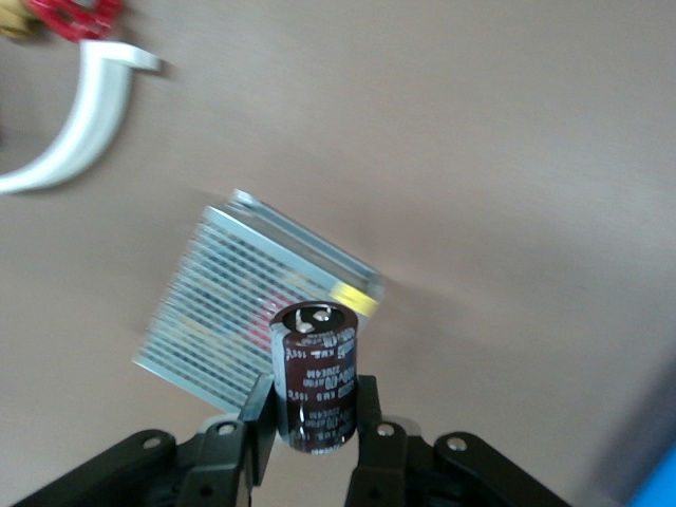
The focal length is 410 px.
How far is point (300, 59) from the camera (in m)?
0.227
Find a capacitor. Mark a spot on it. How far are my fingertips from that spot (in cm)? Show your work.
Where the fingertips would meet: pixel (315, 412), depth ≈ 16.4 cm
Capacitor: pixel (314, 380), depth ≈ 13.6 cm
Ahead = object depth − fingertip depth = 13.6 − 16.4 = -2.8 cm
Right of the fingertips ≈ 0.1 cm
Down from the fingertips ≈ -2.1 cm
Straight-line distance = √(ahead² + right² + down²) = √((-2.8)² + 0.1² + (-2.1)²) = 3.5 cm
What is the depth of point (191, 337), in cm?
23.8
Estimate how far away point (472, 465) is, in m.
0.100
